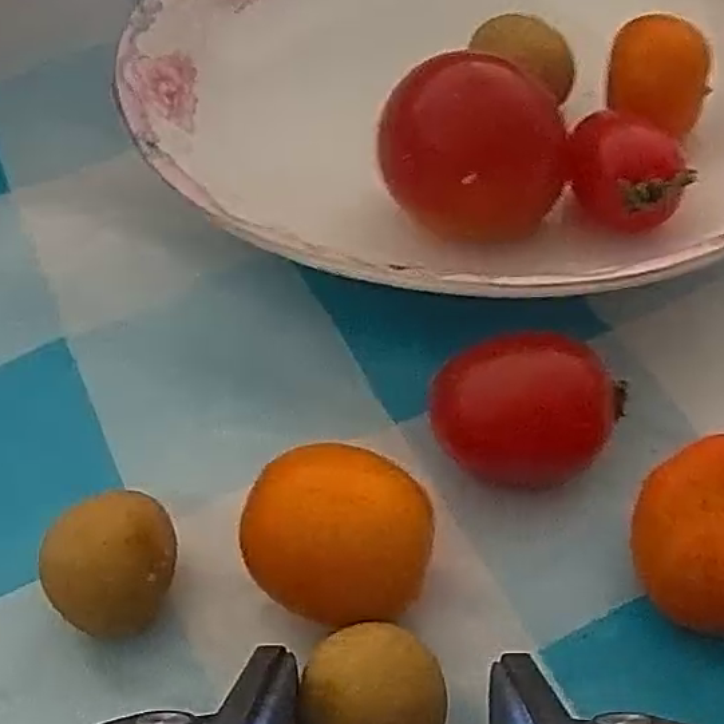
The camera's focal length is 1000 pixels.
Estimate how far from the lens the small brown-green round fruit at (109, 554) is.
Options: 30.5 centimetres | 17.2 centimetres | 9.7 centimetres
17.2 centimetres
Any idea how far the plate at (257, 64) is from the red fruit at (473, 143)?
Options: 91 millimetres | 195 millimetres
91 millimetres
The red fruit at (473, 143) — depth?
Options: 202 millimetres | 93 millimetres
202 millimetres
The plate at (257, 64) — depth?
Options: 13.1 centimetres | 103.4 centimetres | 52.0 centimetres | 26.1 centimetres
26.1 centimetres
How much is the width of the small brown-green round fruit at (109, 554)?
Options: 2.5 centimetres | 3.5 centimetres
2.5 centimetres
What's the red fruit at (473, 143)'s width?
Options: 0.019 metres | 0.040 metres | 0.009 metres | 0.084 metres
0.040 metres
